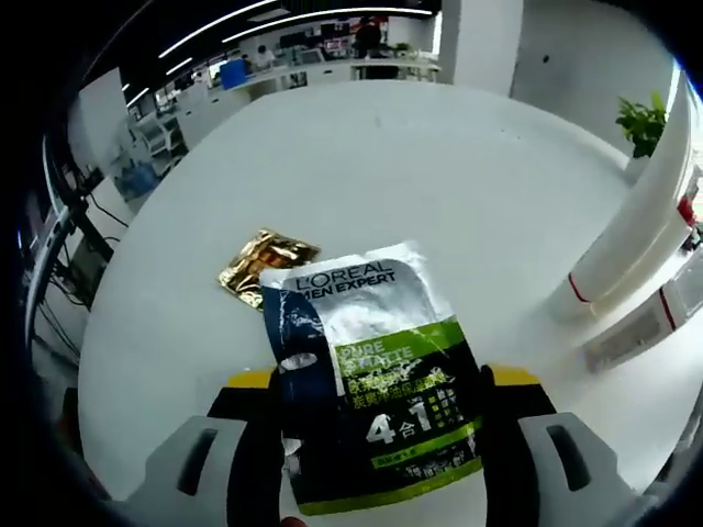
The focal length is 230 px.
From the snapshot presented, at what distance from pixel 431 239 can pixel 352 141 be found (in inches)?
8.04

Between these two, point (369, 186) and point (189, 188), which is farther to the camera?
point (189, 188)

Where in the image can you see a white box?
[648,324]

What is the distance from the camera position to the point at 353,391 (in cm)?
10.9

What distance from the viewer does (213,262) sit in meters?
0.17

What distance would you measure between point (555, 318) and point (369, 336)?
5.41 inches

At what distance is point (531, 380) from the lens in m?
0.07

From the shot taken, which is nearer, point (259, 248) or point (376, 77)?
point (259, 248)

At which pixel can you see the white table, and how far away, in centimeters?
(439, 165), 24.5 centimeters

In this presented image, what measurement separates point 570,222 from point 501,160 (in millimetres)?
129

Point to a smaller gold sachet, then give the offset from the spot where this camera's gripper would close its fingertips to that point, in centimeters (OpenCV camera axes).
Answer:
(264,264), offset (-8.2, -5.5, 4.0)

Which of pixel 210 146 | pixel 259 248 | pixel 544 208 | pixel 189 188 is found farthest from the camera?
pixel 210 146

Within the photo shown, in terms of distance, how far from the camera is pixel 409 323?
0.434 ft

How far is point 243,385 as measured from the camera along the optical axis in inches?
3.14

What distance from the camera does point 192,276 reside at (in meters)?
0.16

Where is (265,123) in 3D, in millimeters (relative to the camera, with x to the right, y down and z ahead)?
(-233, -312, 381)

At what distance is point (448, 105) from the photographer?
43.0cm

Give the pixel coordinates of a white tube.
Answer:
(637, 236)

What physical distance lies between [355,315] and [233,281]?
3.96 inches

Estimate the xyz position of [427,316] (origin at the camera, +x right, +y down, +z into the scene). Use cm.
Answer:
(3.2, 2.8, 13.5)

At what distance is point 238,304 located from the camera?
144 millimetres
